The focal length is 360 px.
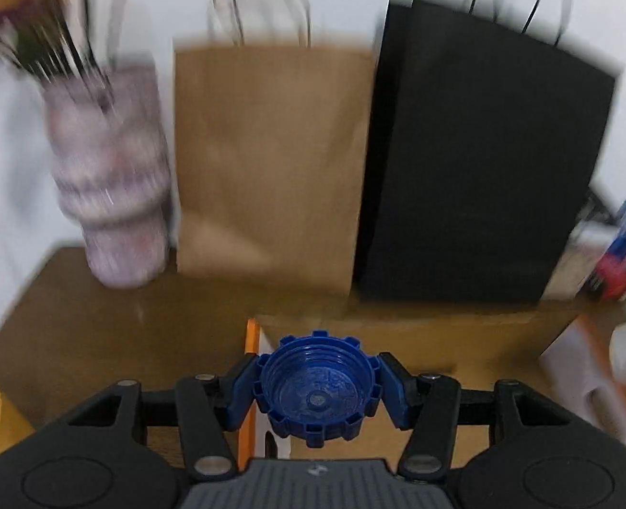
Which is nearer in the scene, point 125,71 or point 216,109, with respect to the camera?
point 125,71

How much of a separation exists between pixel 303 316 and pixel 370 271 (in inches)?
3.38

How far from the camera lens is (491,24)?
240mm

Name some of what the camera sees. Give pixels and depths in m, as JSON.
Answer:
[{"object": "blue ridged cap", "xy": [316, 389], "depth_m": 0.138}, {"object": "brown paper bag", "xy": [269, 158], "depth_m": 0.350}, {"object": "orange-edged cardboard box", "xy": [417, 331], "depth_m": 0.288}]

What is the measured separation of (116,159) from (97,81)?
7.8 cm

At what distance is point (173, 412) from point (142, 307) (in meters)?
0.301

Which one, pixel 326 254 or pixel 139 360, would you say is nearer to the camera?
pixel 139 360

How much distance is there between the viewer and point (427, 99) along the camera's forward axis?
28.2cm

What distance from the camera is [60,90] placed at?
23.6 centimetres

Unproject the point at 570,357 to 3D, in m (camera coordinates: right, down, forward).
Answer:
(0.269, 0.104, 0.291)

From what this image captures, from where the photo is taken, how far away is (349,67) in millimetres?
306

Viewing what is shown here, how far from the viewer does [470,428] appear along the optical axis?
0.866 ft

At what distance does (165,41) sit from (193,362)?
1.125 feet

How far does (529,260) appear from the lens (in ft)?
1.233

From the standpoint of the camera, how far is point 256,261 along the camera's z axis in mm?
399

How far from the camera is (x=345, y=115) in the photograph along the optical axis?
0.326 metres

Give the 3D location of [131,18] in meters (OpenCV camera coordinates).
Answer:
(-0.206, -0.269, 0.301)

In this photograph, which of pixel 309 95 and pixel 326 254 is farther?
pixel 326 254
